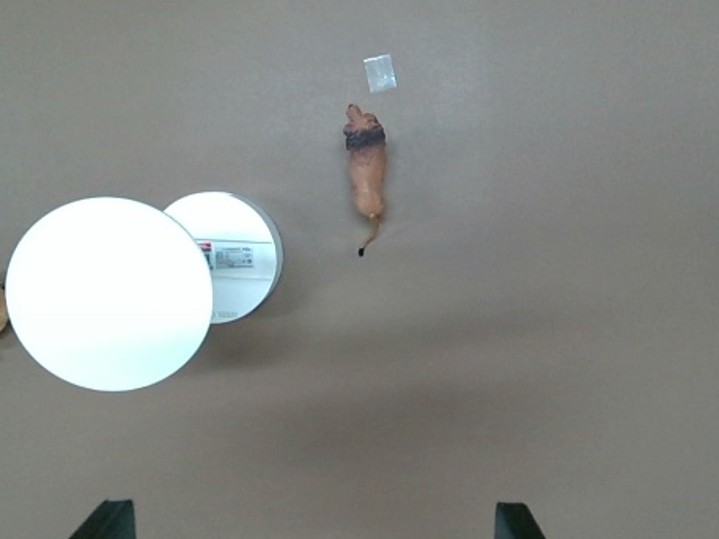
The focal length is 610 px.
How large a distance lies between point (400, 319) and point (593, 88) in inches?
10.74

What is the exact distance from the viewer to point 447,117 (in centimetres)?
55.6

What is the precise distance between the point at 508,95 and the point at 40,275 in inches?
16.16

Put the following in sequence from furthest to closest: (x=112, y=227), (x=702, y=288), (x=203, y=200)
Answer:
1. (x=702, y=288)
2. (x=203, y=200)
3. (x=112, y=227)

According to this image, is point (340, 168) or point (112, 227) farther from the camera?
point (340, 168)

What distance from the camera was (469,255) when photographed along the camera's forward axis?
57.0cm

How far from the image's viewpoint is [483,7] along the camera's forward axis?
54.3 centimetres

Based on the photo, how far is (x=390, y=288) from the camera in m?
0.57

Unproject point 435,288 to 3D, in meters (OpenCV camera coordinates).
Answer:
(0.071, 0.018, 0.575)

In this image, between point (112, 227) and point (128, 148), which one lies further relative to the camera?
point (128, 148)

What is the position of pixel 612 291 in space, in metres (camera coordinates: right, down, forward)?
(0.238, 0.021, 0.572)

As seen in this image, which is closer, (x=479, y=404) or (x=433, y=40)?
(x=433, y=40)

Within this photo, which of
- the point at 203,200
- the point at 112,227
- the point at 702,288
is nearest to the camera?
the point at 112,227

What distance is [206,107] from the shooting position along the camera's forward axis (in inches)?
21.97

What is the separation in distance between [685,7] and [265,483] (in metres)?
0.59

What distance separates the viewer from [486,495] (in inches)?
23.58

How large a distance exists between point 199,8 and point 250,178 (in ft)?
0.51

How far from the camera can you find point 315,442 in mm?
595

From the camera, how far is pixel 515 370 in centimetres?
58.3

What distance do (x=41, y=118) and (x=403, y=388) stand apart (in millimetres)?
423

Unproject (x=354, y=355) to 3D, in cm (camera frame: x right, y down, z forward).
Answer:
(-0.4, 8.3, 58.4)

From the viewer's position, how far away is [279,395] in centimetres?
59.0

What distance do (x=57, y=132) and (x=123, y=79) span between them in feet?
0.26
